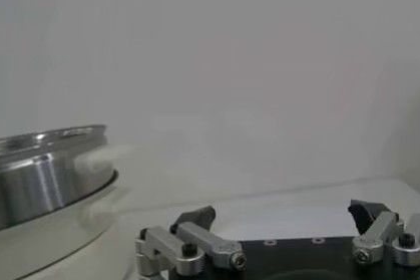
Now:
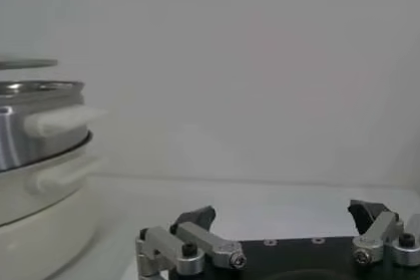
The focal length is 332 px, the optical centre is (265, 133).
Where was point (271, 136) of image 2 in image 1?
[267, 150]
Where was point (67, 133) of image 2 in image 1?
[104, 170]
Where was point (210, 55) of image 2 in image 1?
[202, 85]
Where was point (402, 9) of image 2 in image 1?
[363, 25]
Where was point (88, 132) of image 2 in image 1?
[114, 171]
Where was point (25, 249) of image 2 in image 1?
[84, 277]
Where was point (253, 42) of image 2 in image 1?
[240, 68]
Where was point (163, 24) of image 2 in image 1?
[156, 63]
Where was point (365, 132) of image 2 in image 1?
[348, 134]
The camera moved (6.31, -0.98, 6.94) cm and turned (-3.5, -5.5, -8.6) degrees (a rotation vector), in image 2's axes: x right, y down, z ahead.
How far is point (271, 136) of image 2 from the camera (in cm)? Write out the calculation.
Same point in image 1: (267, 150)
Lens distortion: small
Without the rotation = (267, 150) rotated by (3.5, 5.5, 8.6) degrees = (298, 132)
Disparity in x = 298 - 271 = 27 px
Pixels from centre = 298 - 265 = 33 px
Depth = (focal length * move right - pixels from centre * move ahead) / disparity = (332 * 6.31 - 33 * 6.94) / 27 = (2094.92 - 229.02) / 27 = 1865.9 / 27 = 69.1 cm
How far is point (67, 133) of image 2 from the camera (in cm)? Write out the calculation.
Same point in image 1: (104, 170)
Lens distortion: small
Without the rotation = (104, 170) rotated by (3.5, 5.5, 8.6) degrees = (140, 127)
Disparity in x = 140 - 67 = 73 px
Pixels from centre = 140 - 265 = -125 px
Depth = (focal length * move right - pixels from centre * move ahead) / disparity = (332 * 6.31 - (-125) * 6.94) / 73 = (2094.92 - (-867.5)) / 73 = 2962.42 / 73 = 40.6 cm
